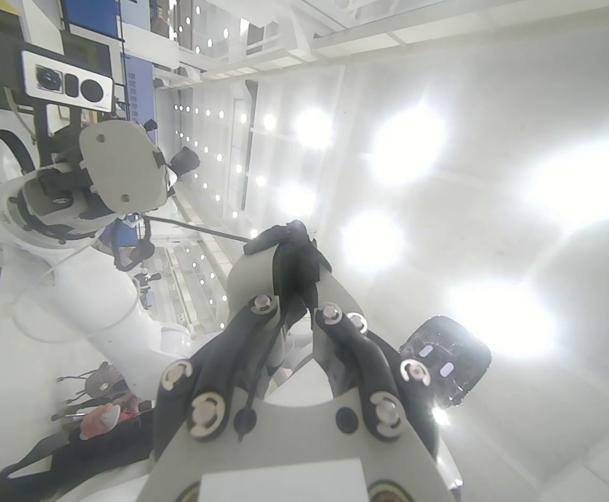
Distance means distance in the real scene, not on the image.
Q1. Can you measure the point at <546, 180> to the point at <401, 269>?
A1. It comes to 2023 millimeters.

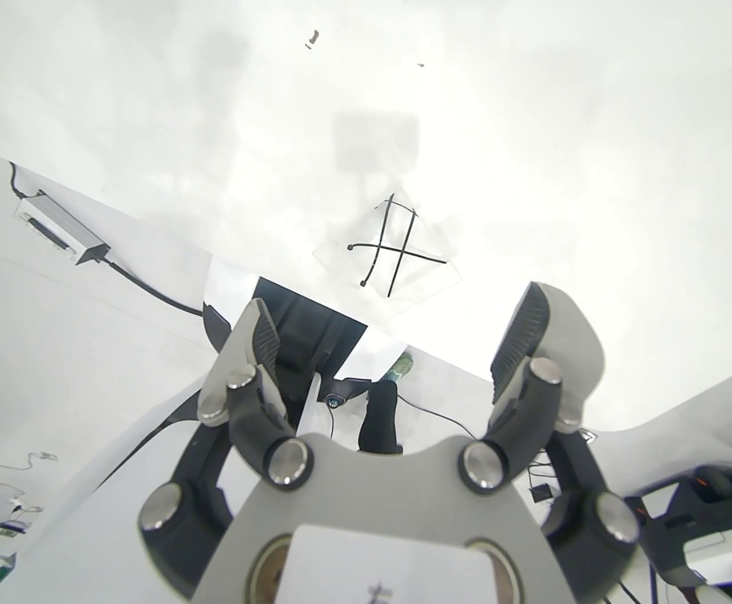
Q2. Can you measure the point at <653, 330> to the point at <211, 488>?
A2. It comes to 378 millimeters.

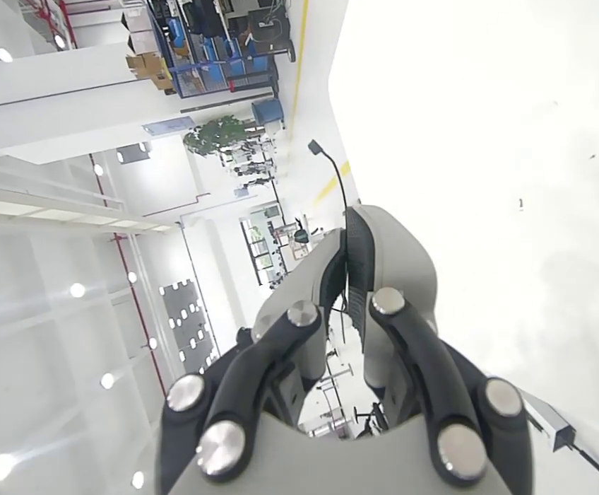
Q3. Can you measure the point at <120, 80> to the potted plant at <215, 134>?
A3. It comes to 1451 millimeters.

